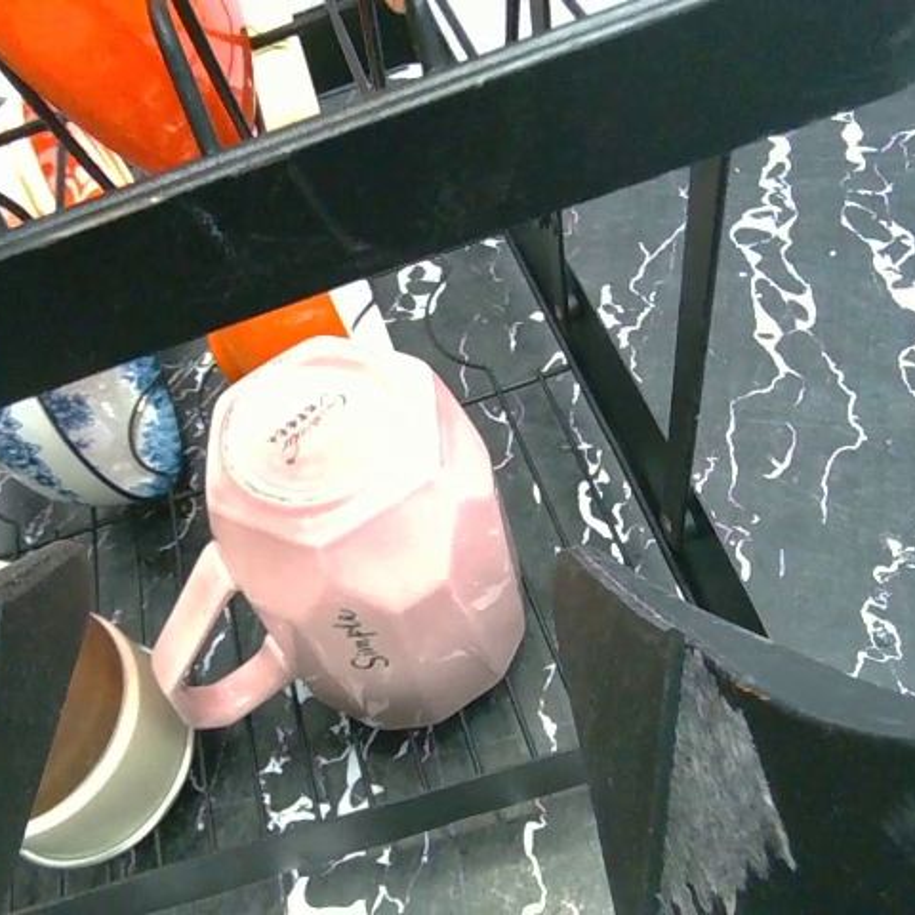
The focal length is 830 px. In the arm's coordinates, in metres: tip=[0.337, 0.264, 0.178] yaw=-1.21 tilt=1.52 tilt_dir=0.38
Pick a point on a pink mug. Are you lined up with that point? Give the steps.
Pink mug: pixel (361, 528)
Where the gripper would land, going straight down: (459, 799)
Error right in the picture: about 0.001 m
Error up in the picture: about 0.026 m
Picture right, in the arm's axes = (cos(yaw), sin(yaw)) = (cos(-1.21), sin(-1.21)) = (0.353, -0.936)
Picture up, in the arm's axes = (-sin(yaw), cos(yaw)) = (0.936, 0.353)
Move = error right * picture right + error up * picture up = 0.001 * (0.353, -0.936) + 0.026 * (0.936, 0.353) = (0.025, 0.008) m
Goal = tip + move = (0.337, 0.264) + (0.025, 0.008) = (0.362, 0.272) m
Distance to move = sqrt(0.025^2 + 0.008^2) = 0.026 m
Lined up (within 0.02 m)? 0.026 >= 0.02, so no
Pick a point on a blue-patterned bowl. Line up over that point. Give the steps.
Blue-patterned bowl: pixel (103, 420)
Where the gripper would land, going straight down: (459, 799)
Error right in the picture: about -0.144 m
Error up in the picture: about 0.169 m
Picture right, in the arm's axes = (cos(yaw), sin(yaw)) = (cos(-1.21), sin(-1.21)) = (0.353, -0.936)
Picture up, in the arm's axes = (-sin(yaw), cos(yaw)) = (0.936, 0.353)
Move = error right * picture right + error up * picture up = -0.144 * (0.353, -0.936) + 0.169 * (0.936, 0.353) = (0.107, 0.194) m
Goal = tip + move = (0.337, 0.264) + (0.107, 0.194) = (0.444, 0.458) m
Distance to move = sqrt(0.107^2 + 0.194^2) = 0.222 m
Lined up before moving (within 0.02 m)? 0.222 >= 0.02, so no
